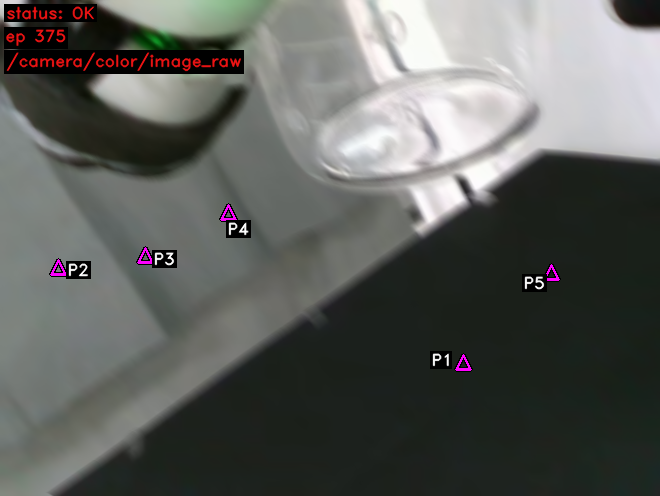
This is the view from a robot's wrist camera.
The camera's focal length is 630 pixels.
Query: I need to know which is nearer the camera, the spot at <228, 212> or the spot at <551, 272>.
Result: The spot at <551, 272>.
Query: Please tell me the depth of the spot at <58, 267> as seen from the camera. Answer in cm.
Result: ~126.6 centimetres.
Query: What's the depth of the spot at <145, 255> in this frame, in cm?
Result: ~134.0 centimetres.
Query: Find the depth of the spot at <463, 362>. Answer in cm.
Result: ~57.3 centimetres.
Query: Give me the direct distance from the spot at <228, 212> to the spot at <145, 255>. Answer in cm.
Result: ~19.9 centimetres.
